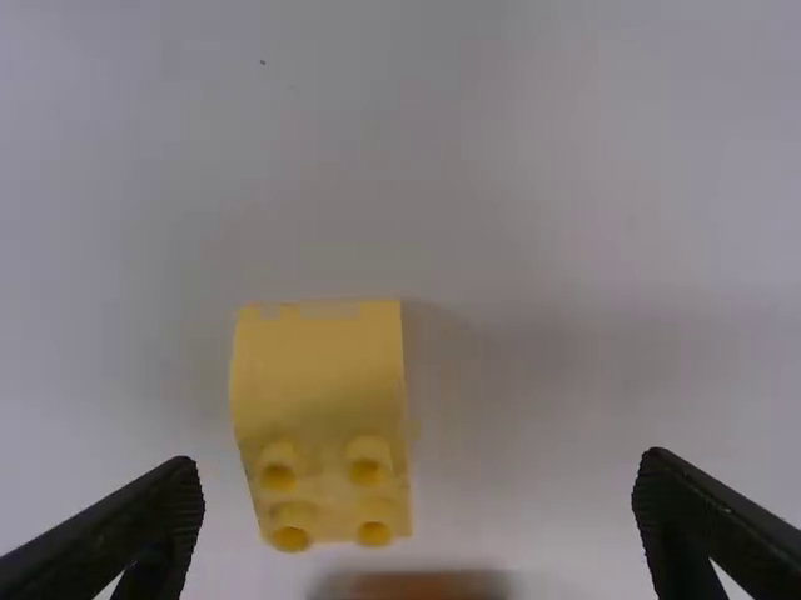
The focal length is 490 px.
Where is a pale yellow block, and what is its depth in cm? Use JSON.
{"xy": [318, 396], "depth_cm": 8.9}
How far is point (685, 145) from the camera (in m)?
0.089
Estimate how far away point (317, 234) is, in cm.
9.4
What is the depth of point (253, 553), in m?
0.135
